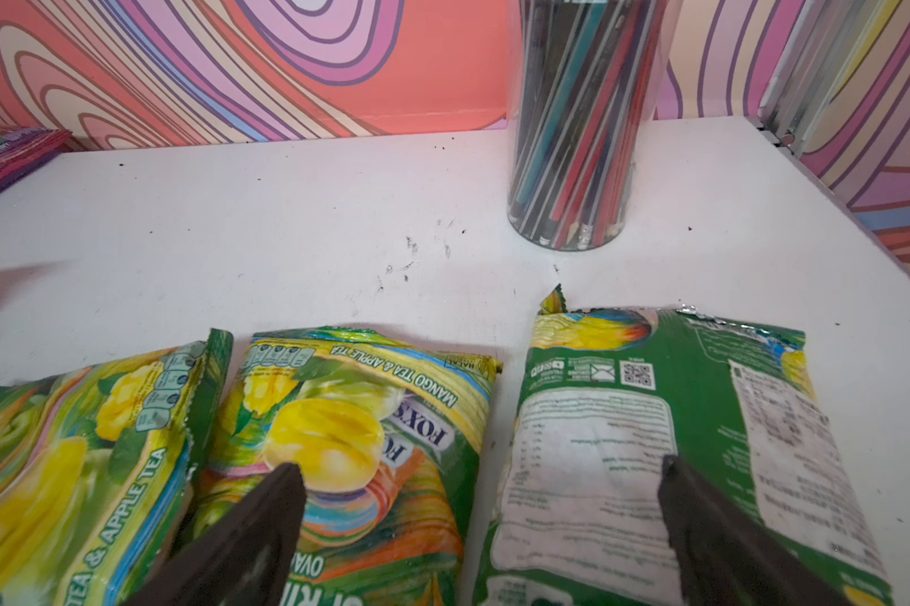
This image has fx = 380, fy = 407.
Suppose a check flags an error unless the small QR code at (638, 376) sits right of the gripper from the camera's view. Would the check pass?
yes
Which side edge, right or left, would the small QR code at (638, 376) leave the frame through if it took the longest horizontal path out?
left
